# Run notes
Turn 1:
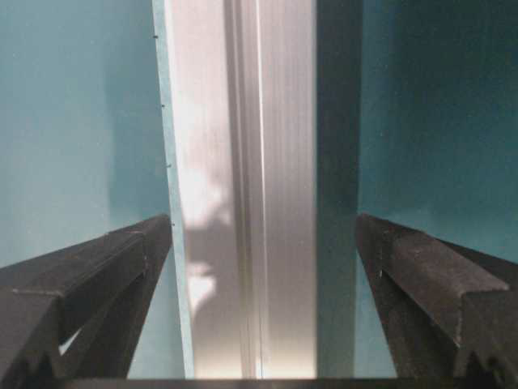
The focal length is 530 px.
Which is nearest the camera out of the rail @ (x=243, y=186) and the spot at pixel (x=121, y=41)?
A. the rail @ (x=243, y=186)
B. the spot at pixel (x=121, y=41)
A.

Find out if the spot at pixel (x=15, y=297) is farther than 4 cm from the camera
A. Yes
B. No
A.

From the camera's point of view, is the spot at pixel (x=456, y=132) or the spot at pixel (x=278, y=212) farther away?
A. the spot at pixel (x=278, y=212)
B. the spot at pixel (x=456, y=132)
B.

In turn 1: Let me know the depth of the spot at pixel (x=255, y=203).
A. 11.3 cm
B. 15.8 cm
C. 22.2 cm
A.

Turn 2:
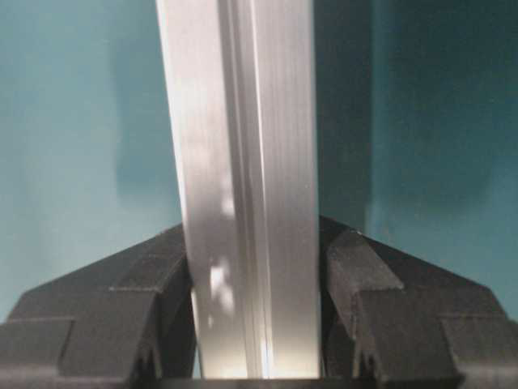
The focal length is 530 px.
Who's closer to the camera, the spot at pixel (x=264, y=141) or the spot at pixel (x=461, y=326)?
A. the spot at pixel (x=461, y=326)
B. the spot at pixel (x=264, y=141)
A.

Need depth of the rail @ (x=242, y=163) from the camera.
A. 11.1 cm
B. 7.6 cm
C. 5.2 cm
A.

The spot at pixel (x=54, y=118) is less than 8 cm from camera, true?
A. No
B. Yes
A.

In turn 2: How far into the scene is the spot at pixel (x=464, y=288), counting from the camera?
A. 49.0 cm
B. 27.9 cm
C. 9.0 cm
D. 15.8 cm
C.

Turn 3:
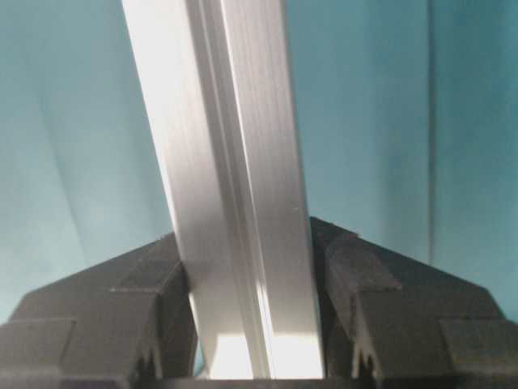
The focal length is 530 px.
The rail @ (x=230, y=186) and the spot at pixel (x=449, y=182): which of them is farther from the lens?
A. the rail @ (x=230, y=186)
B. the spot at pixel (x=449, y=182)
B.

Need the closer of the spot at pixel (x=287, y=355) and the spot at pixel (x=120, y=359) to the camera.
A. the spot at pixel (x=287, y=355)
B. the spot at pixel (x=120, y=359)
B.

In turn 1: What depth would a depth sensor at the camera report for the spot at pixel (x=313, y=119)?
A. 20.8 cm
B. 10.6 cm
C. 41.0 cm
B.

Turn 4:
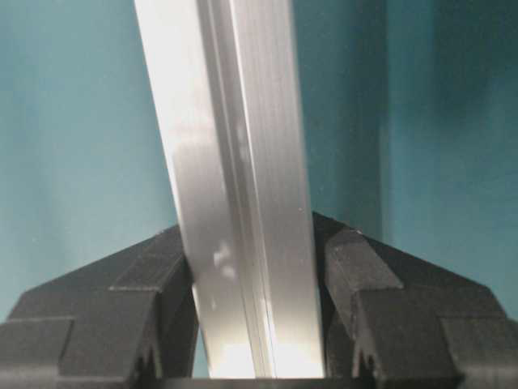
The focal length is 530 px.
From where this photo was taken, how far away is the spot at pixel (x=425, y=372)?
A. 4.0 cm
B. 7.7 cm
B.

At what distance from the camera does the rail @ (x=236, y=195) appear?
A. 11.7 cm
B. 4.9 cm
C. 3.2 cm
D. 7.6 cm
A.

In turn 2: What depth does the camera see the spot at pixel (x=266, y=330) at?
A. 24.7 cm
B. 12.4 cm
B.

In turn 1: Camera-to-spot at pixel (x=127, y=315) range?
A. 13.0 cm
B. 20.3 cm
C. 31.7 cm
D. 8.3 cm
A.

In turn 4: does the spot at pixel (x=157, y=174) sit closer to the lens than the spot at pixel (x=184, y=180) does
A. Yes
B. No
B.

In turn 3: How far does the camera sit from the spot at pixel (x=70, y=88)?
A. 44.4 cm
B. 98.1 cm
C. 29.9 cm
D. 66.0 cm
A.

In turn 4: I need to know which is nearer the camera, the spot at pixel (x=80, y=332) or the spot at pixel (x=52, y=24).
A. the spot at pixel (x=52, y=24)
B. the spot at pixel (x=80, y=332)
B.

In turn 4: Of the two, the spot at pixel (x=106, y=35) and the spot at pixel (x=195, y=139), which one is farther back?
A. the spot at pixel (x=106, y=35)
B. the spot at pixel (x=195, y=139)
A.

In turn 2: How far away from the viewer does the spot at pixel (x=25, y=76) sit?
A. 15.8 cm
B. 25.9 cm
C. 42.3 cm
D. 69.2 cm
A.

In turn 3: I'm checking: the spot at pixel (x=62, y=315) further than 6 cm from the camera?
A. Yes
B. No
A.

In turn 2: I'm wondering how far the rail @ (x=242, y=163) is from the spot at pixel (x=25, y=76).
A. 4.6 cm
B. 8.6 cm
B.

